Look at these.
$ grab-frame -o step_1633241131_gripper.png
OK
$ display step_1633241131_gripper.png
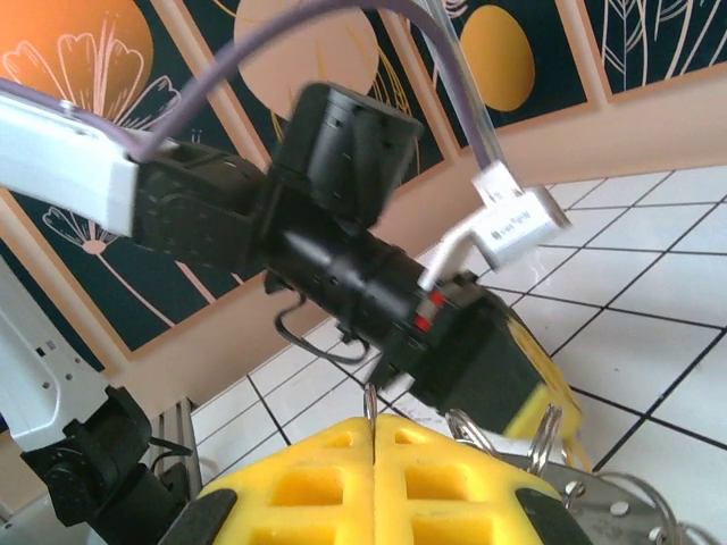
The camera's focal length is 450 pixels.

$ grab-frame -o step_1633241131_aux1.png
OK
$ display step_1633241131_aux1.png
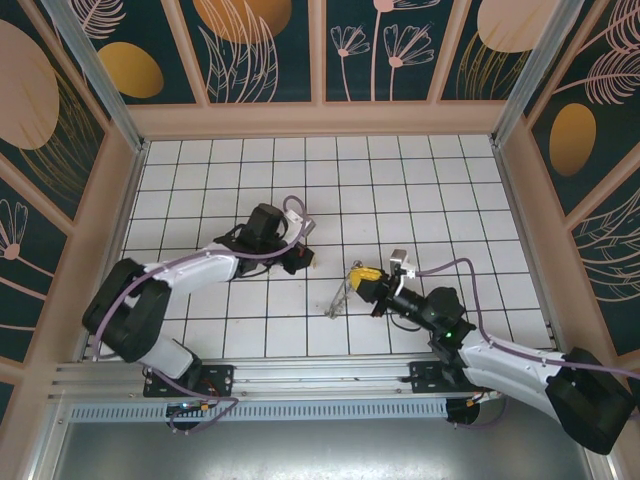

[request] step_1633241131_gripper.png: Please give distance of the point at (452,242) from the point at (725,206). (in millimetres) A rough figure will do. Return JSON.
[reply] {"answer_mm": 415}
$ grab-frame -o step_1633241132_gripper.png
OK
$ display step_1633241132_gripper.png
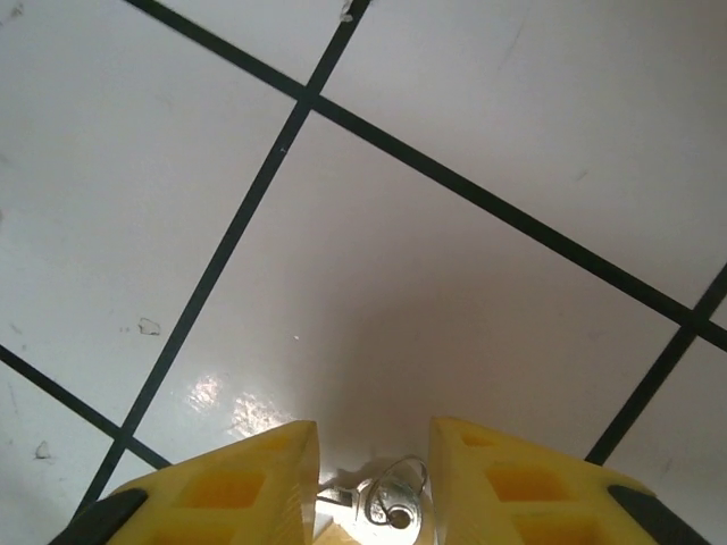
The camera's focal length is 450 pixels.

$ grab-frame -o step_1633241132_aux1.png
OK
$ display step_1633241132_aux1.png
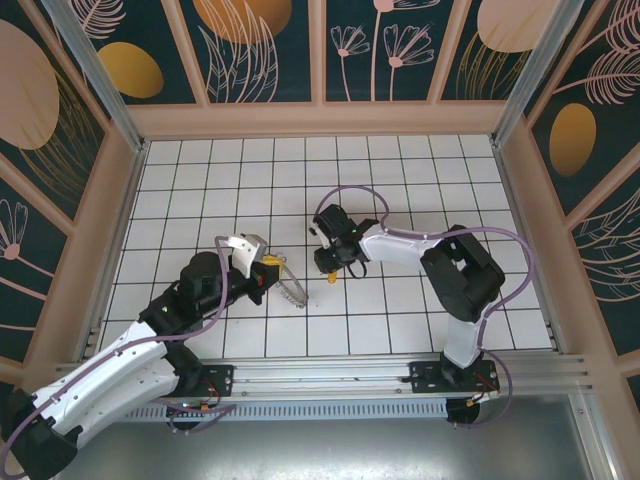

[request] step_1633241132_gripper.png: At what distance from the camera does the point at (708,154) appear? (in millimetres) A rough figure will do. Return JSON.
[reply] {"answer_mm": 94}
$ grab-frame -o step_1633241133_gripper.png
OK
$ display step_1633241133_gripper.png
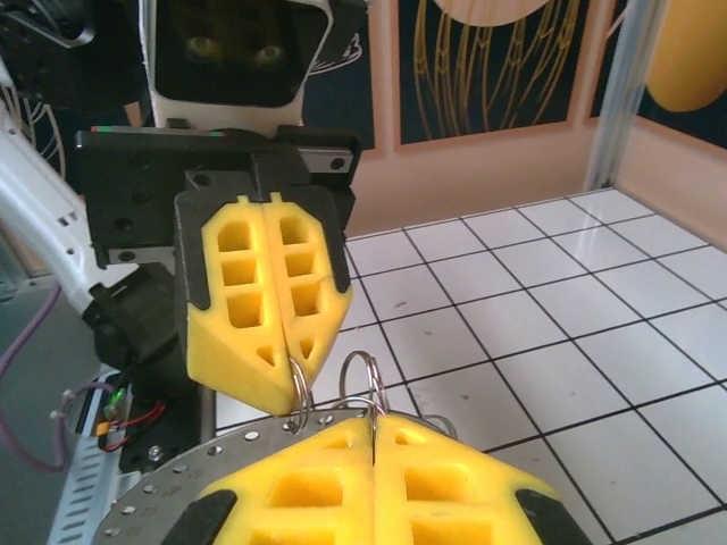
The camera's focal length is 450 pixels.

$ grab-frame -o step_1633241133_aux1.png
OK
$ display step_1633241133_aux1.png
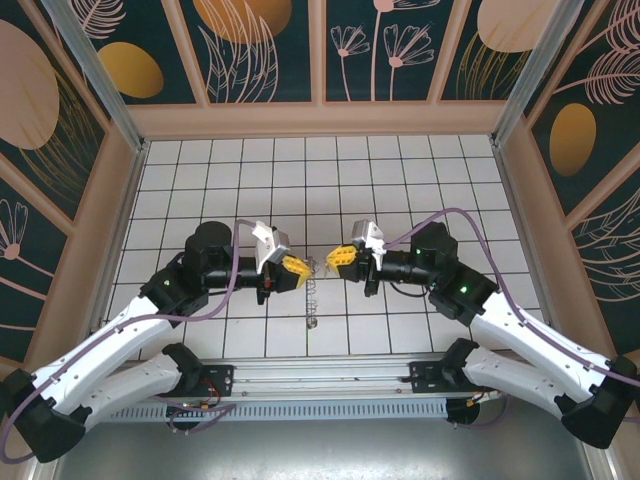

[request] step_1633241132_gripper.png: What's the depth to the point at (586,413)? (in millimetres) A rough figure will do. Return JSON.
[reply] {"answer_mm": 101}
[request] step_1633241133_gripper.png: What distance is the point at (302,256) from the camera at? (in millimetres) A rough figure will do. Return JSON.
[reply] {"answer_mm": 143}
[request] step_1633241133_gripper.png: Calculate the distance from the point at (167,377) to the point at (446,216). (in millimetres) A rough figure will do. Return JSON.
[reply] {"answer_mm": 555}
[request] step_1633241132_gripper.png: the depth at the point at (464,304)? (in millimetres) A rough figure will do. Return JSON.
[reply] {"answer_mm": 103}
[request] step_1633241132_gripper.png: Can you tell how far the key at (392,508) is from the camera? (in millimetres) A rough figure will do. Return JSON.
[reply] {"answer_mm": 108}
